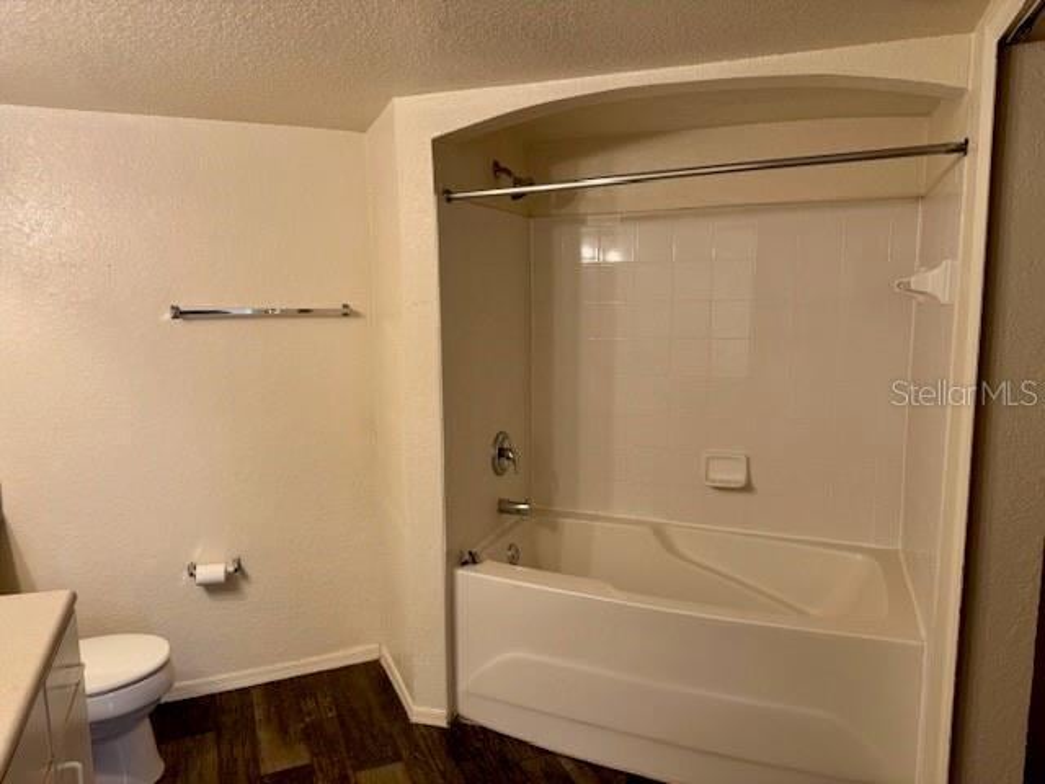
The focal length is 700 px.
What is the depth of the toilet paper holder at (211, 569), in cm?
256.8
